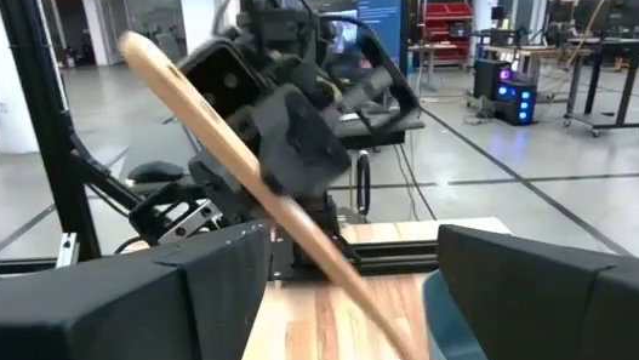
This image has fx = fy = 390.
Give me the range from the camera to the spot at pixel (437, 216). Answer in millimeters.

The spot at pixel (437, 216) sits about 2643 millimeters away.

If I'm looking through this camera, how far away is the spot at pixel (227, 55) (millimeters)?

Around 238 millimeters.

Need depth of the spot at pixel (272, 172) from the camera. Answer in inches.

6.1 inches or so.

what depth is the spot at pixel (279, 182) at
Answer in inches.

That's 6.1 inches.

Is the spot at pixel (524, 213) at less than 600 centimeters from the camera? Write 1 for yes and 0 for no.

1

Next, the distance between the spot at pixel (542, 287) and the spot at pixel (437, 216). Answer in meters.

Estimated: 2.688 meters.

